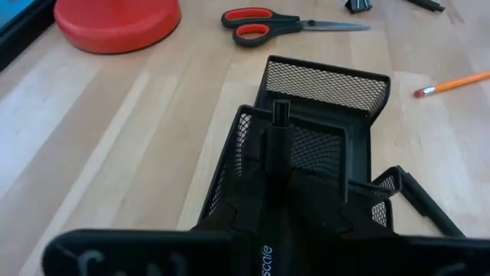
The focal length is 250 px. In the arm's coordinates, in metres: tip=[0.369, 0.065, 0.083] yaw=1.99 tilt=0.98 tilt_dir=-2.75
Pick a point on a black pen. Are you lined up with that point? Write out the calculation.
Black pen: at (277, 142)
Where the gripper would land, going straight down: (270, 184)
Gap right in the picture ~ 0.001 m
Gap up in the picture ~ 0.006 m
Picture right, in the arm's axes = (cos(yaw), sin(yaw)) = (cos(1.99), sin(1.99)) = (-0.407, 0.913)
Picture up, in the arm's axes = (-sin(yaw), cos(yaw)) = (-0.913, -0.407)
Move = gap right * picture right + gap up * picture up = 0.001 * (-0.407, 0.913) + 0.006 * (-0.913, -0.407) = (-0.006, -0.002) m
New position = tip + move = (0.369, 0.065) + (-0.006, -0.002) = (0.363, 0.063) m
Length of the move = sqrt((-0.006)**2 + (-0.002)**2) = 0.006 m
Lined up (within 0.02 m)? 0.006 < 0.02, so yes
